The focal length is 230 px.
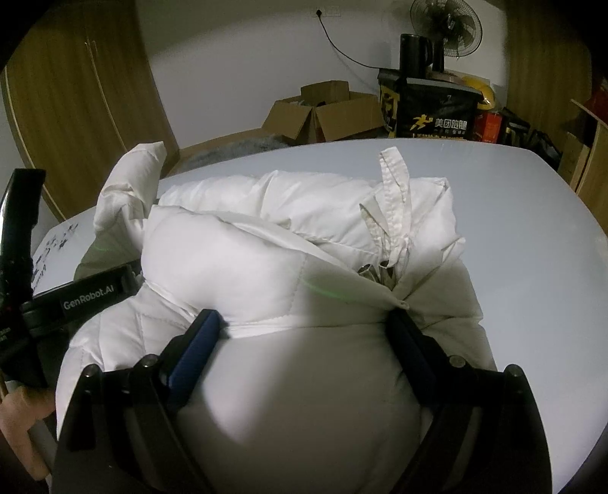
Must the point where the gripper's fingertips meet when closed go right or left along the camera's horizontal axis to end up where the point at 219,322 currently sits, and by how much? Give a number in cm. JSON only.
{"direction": "left", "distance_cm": 4.0}

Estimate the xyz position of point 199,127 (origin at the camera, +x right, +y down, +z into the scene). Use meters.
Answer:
(-0.719, -0.901, 1.383)

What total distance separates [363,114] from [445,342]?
1.159 meters

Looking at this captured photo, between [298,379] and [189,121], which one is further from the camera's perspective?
[189,121]

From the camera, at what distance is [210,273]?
11.1 centimetres

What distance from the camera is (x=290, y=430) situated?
6.3cm

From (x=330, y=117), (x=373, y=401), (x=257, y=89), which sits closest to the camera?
(x=373, y=401)

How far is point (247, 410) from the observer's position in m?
0.068

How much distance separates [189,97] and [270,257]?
5.577 ft

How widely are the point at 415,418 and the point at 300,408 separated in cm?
4.3

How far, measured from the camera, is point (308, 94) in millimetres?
1047

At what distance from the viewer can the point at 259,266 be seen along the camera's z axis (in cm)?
10.5

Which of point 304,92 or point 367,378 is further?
point 304,92

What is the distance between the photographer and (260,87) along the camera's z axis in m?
1.224

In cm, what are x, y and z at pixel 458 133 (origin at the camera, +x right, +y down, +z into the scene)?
(97.7, -73.2, 103.8)

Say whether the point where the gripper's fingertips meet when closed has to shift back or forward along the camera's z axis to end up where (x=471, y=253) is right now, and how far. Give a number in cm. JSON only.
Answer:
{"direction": "forward", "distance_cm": 6.5}

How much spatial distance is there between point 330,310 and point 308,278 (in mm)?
17

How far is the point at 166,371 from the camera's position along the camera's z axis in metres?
0.062

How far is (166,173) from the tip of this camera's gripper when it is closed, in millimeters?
1506

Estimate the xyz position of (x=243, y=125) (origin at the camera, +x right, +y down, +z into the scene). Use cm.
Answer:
(-39.0, -89.2, 141.6)

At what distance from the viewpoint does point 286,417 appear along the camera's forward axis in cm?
6.7

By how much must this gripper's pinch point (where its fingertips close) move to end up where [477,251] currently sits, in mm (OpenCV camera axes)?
(188, -37, 64)

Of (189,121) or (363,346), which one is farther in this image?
(189,121)

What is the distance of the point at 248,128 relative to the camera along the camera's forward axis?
1437mm

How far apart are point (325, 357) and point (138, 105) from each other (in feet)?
4.908

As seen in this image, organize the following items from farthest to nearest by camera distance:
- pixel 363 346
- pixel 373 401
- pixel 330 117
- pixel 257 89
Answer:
pixel 257 89, pixel 330 117, pixel 363 346, pixel 373 401

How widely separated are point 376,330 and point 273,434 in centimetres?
6.5
